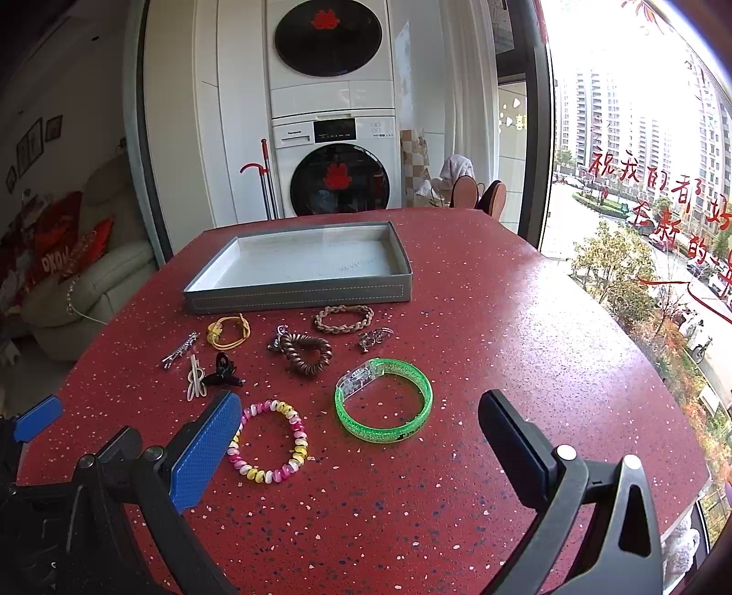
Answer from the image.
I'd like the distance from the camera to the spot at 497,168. The distance from the camera to the spot at 497,168 is 105 centimeters.
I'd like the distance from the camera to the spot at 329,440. The distance from the camera to the spot at 329,440 is 19 centimeters.
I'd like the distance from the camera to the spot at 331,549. The distance from the camera to the spot at 331,549 is 12 centimeters.
